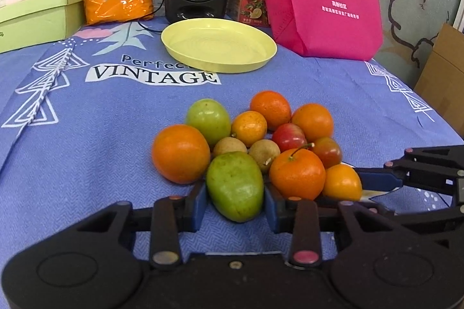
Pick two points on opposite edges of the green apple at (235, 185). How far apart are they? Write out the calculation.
Physical size ≈ 4.6 cm
Edges: (227, 152), (244, 222)
Size in pixels = √((244 - 227)² + (222 - 152)²) = 72 px
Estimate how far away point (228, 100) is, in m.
0.267
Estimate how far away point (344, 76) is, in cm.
38.2
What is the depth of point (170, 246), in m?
0.065
